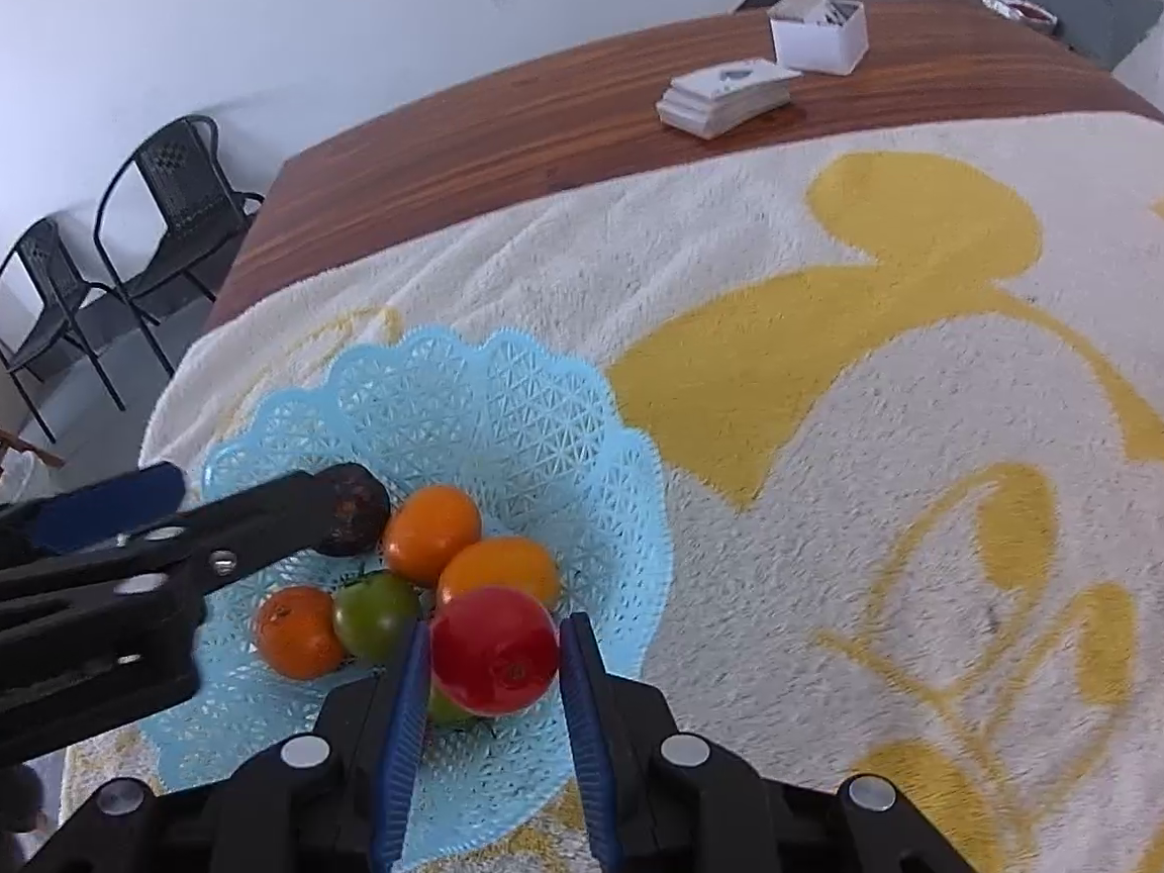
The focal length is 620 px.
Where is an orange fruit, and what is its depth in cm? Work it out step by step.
Location: (434, 525)
Edge pixels: (392, 570), (467, 494)
Apparent span = sqrt((467 - 392)**2 + (570 - 494)**2) = 107 px
True span ~ 4.1 cm
Depth = focal length * true span / apparent span = 620 * 4.1 / 107 = 23.8 cm
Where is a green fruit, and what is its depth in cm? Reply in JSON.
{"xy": [378, 608], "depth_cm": 21.7}
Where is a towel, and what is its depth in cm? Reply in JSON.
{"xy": [973, 563], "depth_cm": 17.4}
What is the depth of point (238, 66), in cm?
154.9
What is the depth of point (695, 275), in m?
0.299
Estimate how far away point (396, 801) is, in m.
0.075
